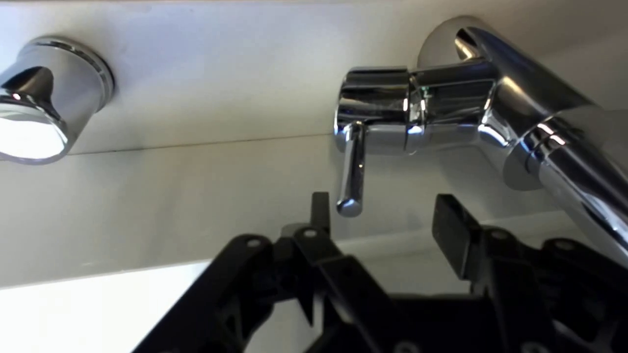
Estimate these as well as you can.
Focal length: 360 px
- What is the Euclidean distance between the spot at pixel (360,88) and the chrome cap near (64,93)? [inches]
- About 5.7 inches apart.
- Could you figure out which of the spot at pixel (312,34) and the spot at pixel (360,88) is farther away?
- The spot at pixel (312,34), it's more distant.
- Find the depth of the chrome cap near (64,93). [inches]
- I'd say 6.8 inches.
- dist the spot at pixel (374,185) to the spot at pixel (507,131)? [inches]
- That's roughly 3.3 inches.
